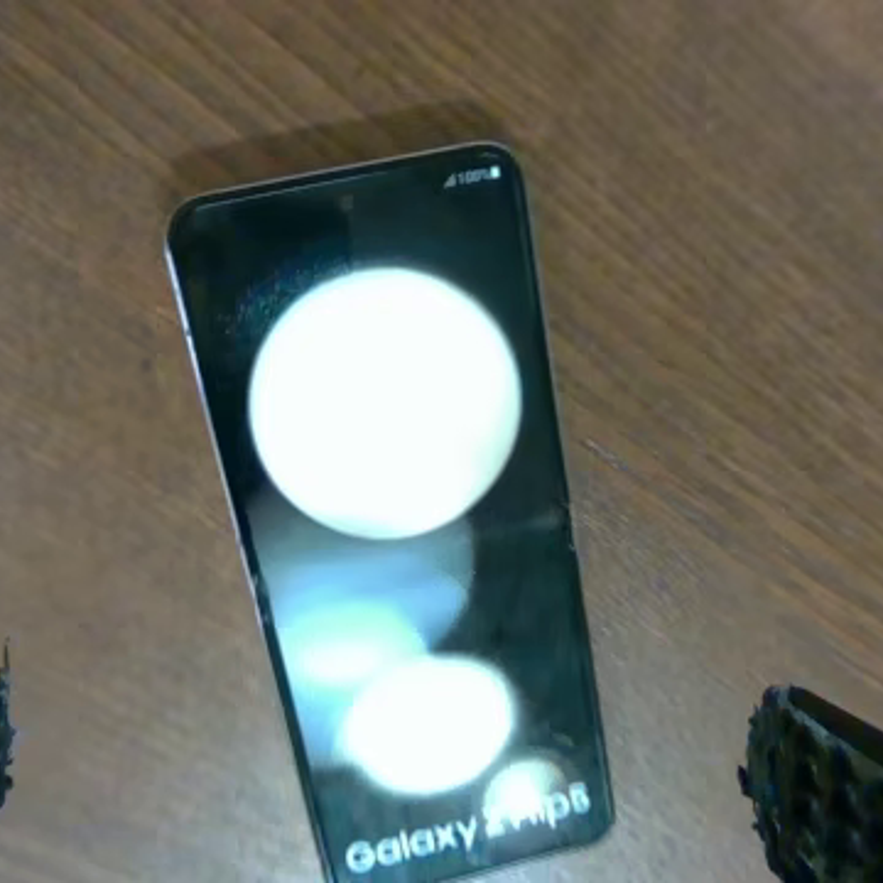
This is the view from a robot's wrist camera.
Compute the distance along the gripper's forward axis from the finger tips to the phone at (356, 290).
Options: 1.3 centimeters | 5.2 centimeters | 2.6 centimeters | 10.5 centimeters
10.5 centimeters
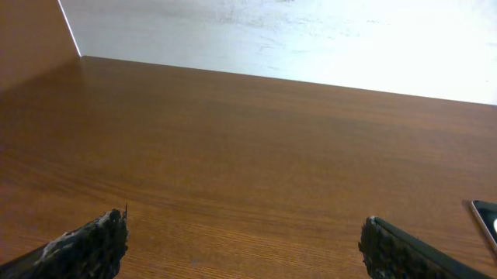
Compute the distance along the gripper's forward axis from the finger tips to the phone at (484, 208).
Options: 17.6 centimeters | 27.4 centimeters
17.6 centimeters
